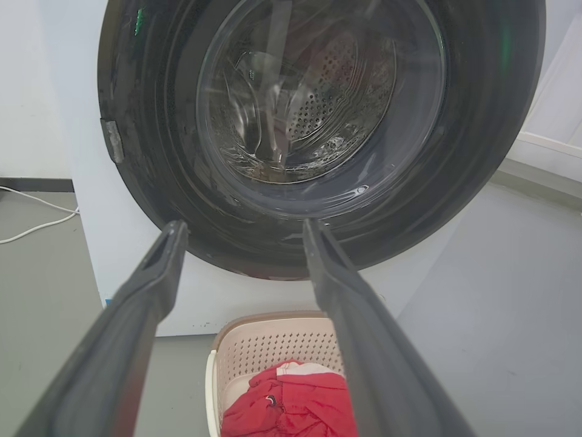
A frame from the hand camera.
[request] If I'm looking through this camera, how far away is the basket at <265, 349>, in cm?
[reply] 56.1 cm.
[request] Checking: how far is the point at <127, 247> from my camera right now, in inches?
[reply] 17.2 in.
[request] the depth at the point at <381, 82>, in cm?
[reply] 41.1 cm.
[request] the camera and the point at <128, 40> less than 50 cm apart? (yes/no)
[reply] Yes.
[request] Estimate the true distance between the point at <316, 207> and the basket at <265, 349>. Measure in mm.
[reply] 291 mm.
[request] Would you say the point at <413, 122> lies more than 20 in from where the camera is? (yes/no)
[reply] No.
